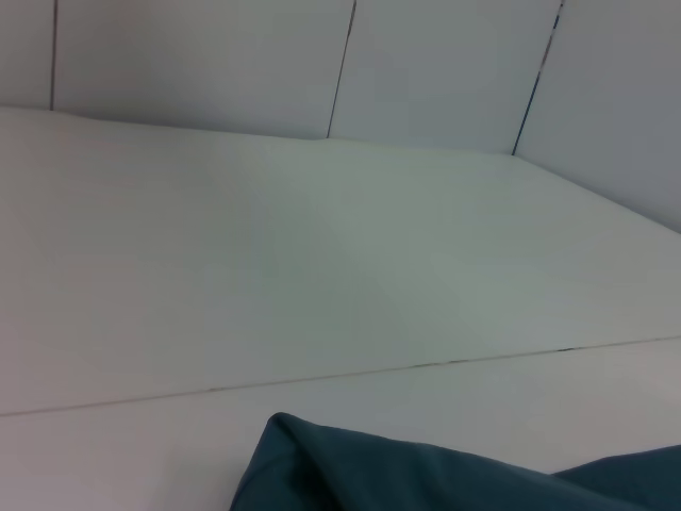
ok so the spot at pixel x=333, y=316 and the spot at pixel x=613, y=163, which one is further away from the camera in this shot the spot at pixel x=613, y=163
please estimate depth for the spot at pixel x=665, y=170 95.4cm
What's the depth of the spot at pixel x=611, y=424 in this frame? 42.2cm
